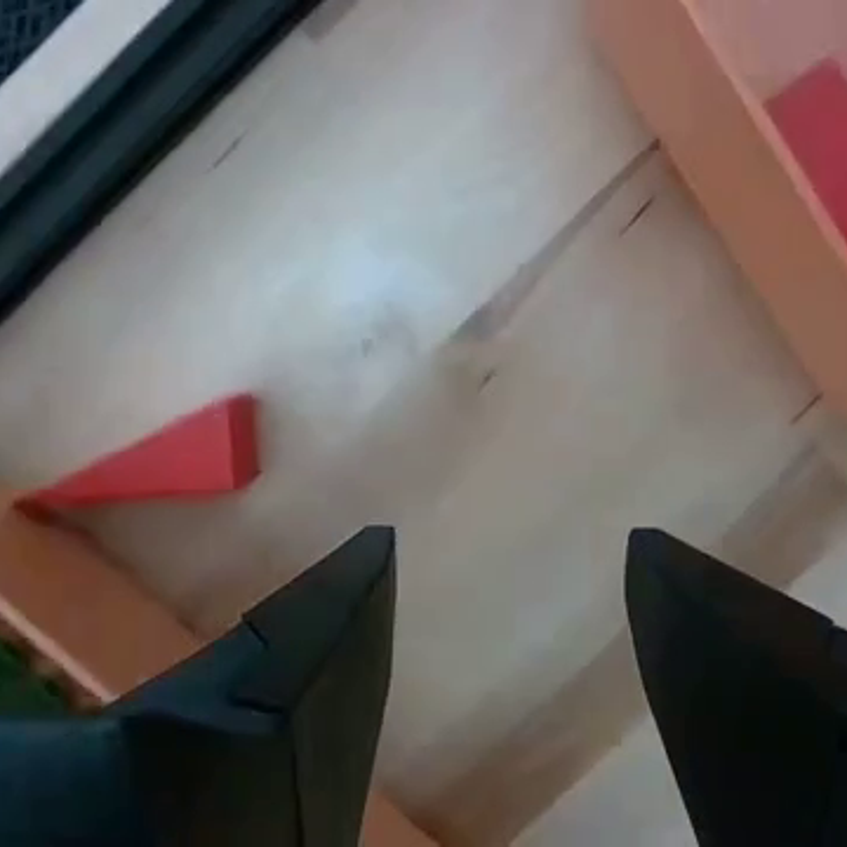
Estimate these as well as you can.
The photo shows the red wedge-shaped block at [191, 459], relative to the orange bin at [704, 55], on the left.
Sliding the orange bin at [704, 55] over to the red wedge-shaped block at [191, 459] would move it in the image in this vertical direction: down.
